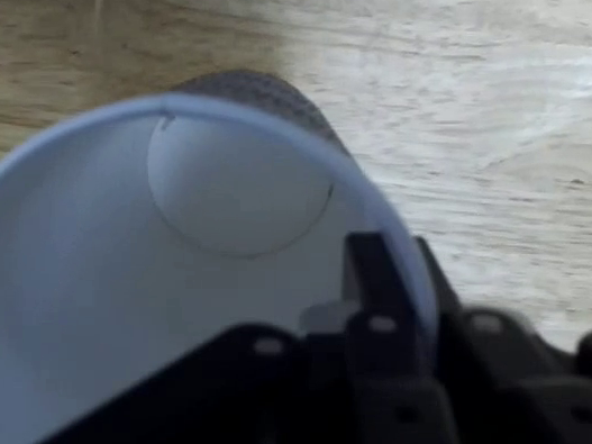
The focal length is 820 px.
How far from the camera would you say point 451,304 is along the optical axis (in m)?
0.140

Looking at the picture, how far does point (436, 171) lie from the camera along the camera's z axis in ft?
1.032

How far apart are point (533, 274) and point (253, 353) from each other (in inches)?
9.24

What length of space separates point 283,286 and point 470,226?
0.090 meters

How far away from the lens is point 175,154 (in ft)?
0.858

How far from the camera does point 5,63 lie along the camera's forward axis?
0.283 m

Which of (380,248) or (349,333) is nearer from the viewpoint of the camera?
(349,333)

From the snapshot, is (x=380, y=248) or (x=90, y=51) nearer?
(x=380, y=248)

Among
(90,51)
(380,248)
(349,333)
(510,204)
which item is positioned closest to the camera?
(349,333)

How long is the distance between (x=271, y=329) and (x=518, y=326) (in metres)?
0.039

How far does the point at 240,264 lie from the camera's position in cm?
27.3

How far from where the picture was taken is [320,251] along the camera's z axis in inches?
10.53

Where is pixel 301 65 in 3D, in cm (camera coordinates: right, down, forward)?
(0.2, -5.7, 29.8)

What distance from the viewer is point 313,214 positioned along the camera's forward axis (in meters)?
0.268

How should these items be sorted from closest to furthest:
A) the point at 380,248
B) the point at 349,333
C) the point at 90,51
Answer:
the point at 349,333, the point at 380,248, the point at 90,51

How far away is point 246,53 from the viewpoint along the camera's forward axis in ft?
0.964

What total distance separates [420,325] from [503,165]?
0.637 ft

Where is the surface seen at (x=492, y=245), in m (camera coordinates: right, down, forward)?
(0.075, 0.009, 0.325)

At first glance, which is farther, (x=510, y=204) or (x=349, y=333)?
(x=510, y=204)

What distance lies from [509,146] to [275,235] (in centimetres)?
10.3

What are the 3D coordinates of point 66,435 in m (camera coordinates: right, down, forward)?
(-0.028, 0.026, 0.099)

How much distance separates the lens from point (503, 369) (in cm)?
11.8

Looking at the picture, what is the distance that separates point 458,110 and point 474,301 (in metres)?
0.076
